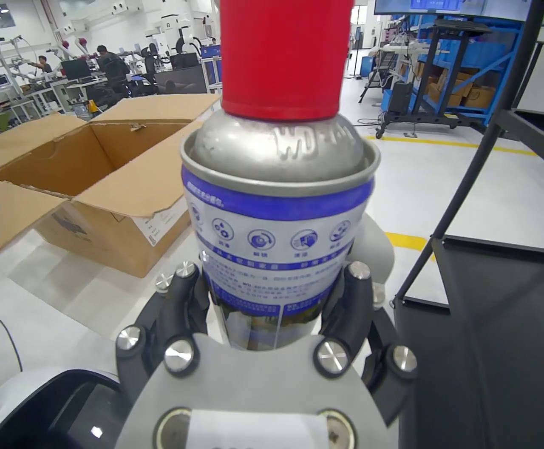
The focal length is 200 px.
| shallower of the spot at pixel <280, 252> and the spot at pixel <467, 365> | The spot at pixel <280, 252> |
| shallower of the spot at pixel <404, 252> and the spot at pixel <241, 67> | The spot at pixel <241, 67> |
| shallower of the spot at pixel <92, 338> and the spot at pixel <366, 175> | The spot at pixel <366, 175> |
